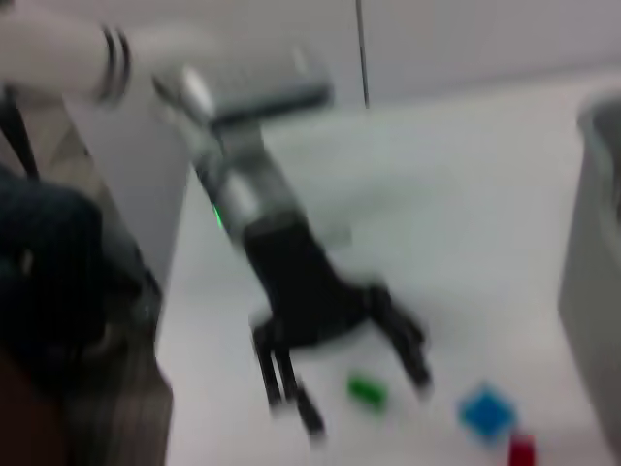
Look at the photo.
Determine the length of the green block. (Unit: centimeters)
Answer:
Estimated 3.2 cm.
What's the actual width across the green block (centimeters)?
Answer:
I'd say 1.9 cm.
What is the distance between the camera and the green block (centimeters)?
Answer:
The green block sits about 45.3 cm away.
